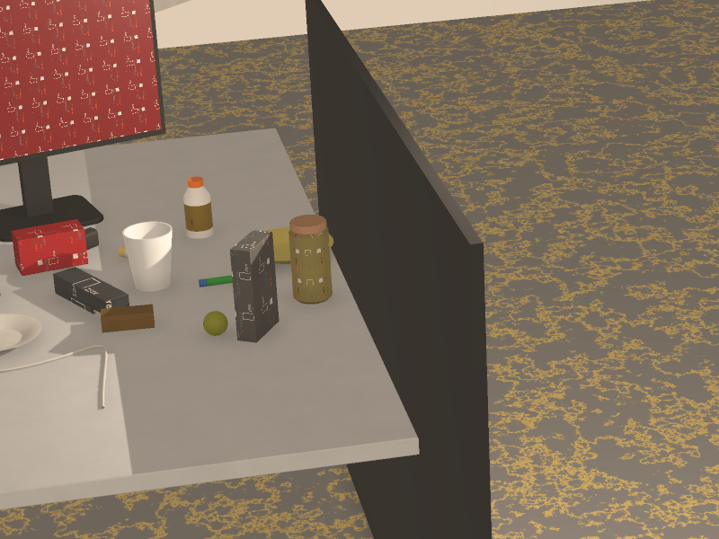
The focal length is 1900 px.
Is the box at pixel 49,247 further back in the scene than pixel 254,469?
Yes.

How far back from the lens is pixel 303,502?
About 14.2 ft.

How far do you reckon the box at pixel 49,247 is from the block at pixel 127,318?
The distance is about 1.1 ft.

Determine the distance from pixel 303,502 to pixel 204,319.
Approximately 3.8 ft.

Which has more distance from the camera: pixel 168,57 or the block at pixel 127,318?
I'd go with pixel 168,57.

